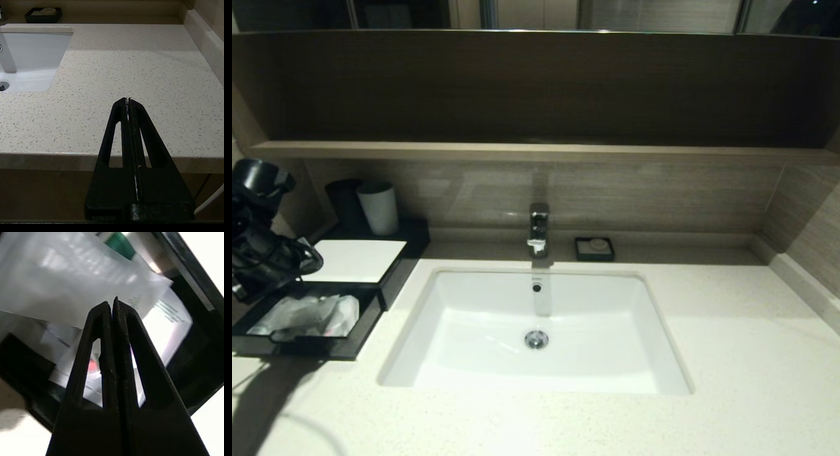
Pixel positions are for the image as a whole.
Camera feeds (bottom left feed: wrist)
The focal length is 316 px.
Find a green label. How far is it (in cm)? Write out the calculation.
Position in the image: (121, 244)
Edge pixels: (110, 235), (134, 255)
Apparent span = sqrt((134 - 110)^2 + (255 - 235)^2) = 31 px
Actual span: about 1.8 cm
Distance from the camera = focal length * actual span / apparent span = 316 * 1.8 / 31 = 18.3 cm
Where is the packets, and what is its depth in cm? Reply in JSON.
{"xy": [61, 266], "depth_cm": 16.9}
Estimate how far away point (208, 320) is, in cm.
20.1
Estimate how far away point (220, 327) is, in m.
0.18
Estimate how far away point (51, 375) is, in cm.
19.3
